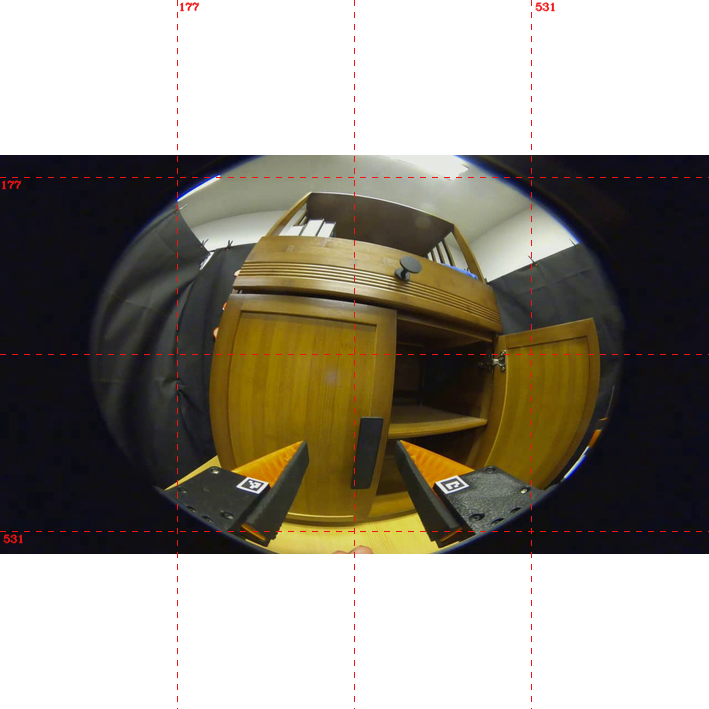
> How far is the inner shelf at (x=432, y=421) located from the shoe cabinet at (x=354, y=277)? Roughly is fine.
Best guess: 351 mm.
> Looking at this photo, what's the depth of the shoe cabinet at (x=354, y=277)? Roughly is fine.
Roughly 252 mm from the viewpoint.
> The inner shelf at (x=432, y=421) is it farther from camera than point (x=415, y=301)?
Yep.
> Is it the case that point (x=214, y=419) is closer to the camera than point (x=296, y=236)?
Yep.
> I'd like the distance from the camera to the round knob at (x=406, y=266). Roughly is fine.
Its depth is about 230 mm.
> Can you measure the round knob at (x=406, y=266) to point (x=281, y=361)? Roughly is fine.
My estimate is 243 mm.
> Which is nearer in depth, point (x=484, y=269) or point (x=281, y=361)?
That would be point (x=281, y=361).
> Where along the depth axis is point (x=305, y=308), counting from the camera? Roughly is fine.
About 235 mm from the camera.
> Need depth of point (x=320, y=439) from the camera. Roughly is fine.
Depth: 225 mm.
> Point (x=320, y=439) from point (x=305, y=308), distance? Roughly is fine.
roughly 213 mm
